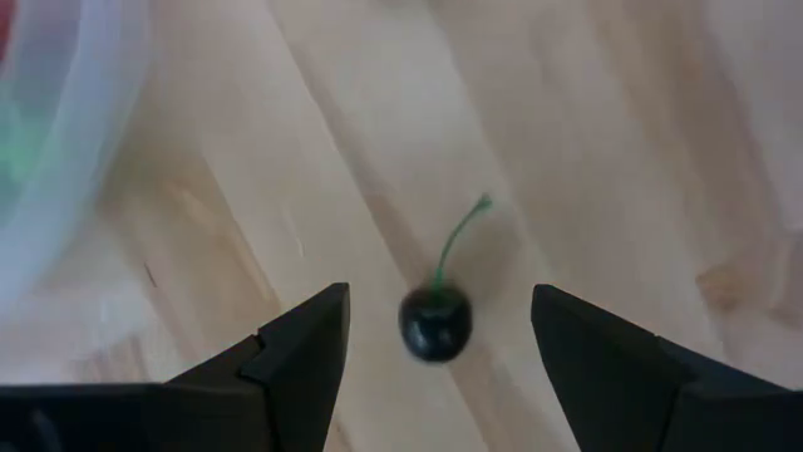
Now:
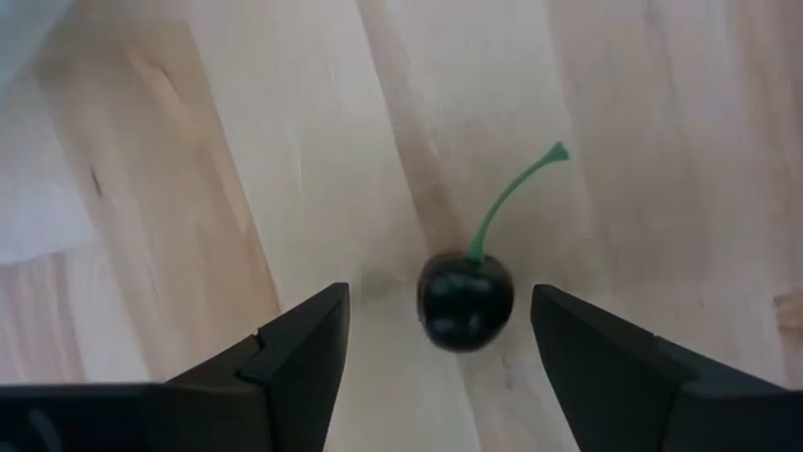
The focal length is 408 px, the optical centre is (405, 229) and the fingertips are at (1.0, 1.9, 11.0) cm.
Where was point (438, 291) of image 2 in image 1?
[414, 317]
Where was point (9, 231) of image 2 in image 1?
[95, 324]
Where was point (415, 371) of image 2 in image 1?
[409, 382]
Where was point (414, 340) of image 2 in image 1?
[406, 359]
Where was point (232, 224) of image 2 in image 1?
[256, 293]
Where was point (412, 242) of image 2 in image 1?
[393, 281]
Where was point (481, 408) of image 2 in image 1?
[476, 406]
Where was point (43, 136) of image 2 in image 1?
[108, 247]
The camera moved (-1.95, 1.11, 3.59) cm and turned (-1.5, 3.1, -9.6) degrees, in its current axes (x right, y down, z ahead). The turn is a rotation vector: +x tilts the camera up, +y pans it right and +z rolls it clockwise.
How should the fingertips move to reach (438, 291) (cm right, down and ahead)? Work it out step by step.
In image 1: (414, 317)
Lens distortion: small
Corrected for the turn = (414, 317) rotated by (1.5, -3.1, 9.6) degrees = (378, 304)
Shift in x = 378 − 438 = -60 px
Pixels from centre = 378 − 405 = -27 px
Depth = (focal length × move right − pixels from centre × move ahead) / shift = (408 × (-1.95) − (-27) × 3.59) / (-60) = (-795.6 − (-96.93)) / (-60) = -698.67 / (-60) = 11.6 cm
Right of the camera = (x − centre x) × depth / focal length = (438 − 405) × 11.6 / 408 = 0.9 cm
Down from the camera = (y − centre y) × depth / focal length = (291 − 229) × 11.6 / 408 = 1.8 cm
Offset = (right, down, depth) − fingertips = (0.9, 1.8, 11.6) − (1.0, 1.9, 11.0) = (-0.1, -0.1, 0.6) cm
Between the fingers? maybe
